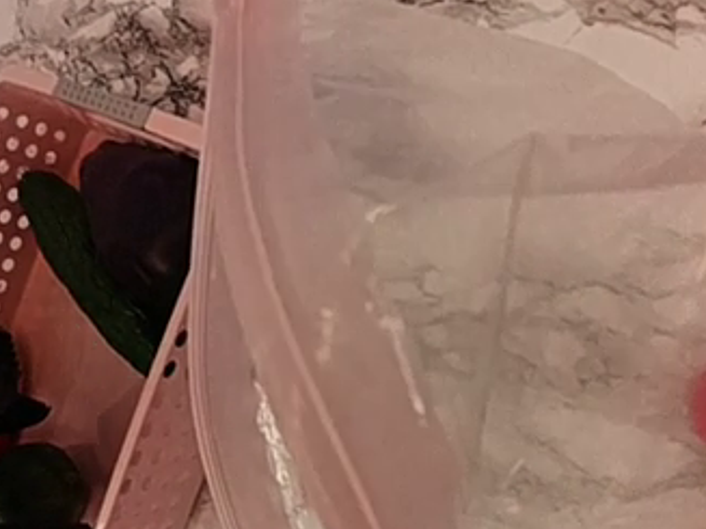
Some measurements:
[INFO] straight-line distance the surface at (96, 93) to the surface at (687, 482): 33.2 centimetres
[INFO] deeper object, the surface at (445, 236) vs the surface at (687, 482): The surface at (445, 236)
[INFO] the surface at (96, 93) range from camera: 35.8 centimetres
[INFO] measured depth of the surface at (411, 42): 37.4 centimetres
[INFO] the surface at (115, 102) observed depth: 34.8 centimetres
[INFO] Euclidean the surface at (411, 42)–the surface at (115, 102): 15.2 centimetres
